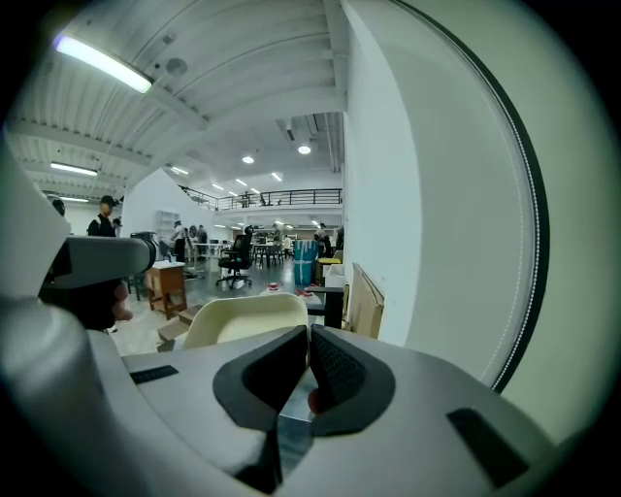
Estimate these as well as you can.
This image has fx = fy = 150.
[INFO] depth order the spot at pixel (312,277) vs the spot at pixel (424,320) - farther: spot at pixel (312,277)
[INFO] distant one of the spot at pixel (401,301), the spot at pixel (234,259): spot at pixel (234,259)
[INFO] range to the spot at pixel (178,277) (m): 1.63
[INFO] which farther the spot at pixel (415,176) vs the spot at pixel (225,263): spot at pixel (225,263)
